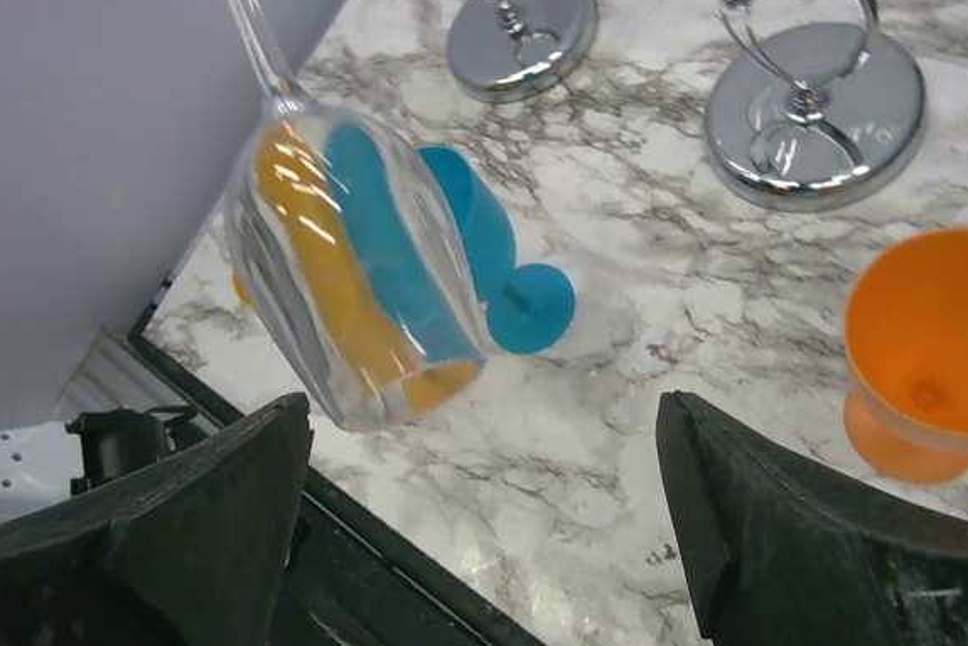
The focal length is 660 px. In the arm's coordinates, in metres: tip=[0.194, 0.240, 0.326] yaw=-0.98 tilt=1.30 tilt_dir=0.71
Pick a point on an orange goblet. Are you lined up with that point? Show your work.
Orange goblet: at (948, 309)
Spot straight below the gripper: (708, 531)
Gap right in the image ≈ 0.134 m
Gap up in the image ≈ 0.076 m
Image right, in the arm's axes = (cos(yaw), sin(yaw)) = (cos(-0.98), sin(-0.98)) = (0.557, -0.830)
Image up, in the arm's axes = (-sin(yaw), cos(yaw)) = (0.830, 0.557)
Move = gap right × image right + gap up × image up = 0.134 × (0.557, -0.830) + 0.076 × (0.830, 0.557) = (0.138, -0.069) m
Goal = tip + move = (0.194, 0.240) + (0.138, -0.069) = (0.332, 0.171) m
Distance to move = √(0.138² + (-0.069)²) = 0.154 m
Lined up (within 0.02 m)? 0.154 ≥ 0.02, so no
